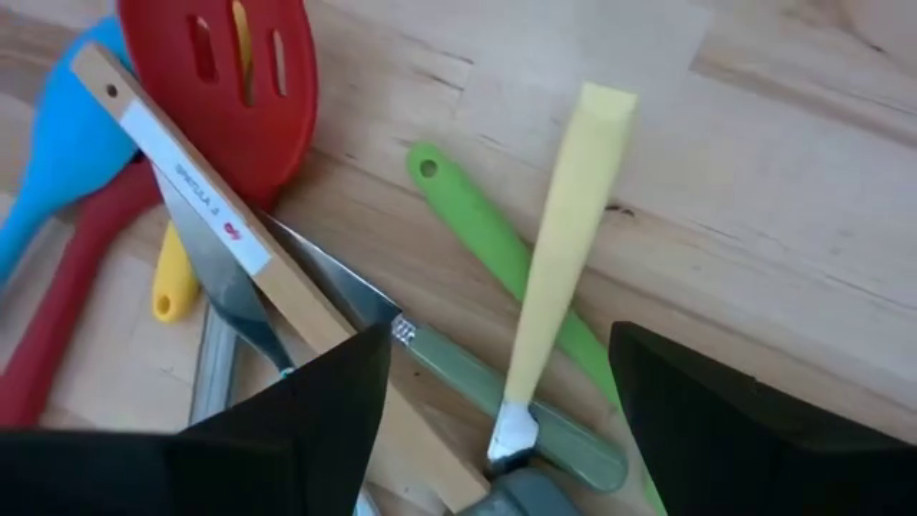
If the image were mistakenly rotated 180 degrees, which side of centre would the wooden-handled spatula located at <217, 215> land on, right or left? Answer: right
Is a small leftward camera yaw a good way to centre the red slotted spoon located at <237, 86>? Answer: yes
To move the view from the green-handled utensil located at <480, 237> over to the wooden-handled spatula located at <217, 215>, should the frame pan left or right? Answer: left
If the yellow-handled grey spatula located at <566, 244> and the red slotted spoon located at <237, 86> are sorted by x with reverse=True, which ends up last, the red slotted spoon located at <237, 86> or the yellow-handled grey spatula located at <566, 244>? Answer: the red slotted spoon
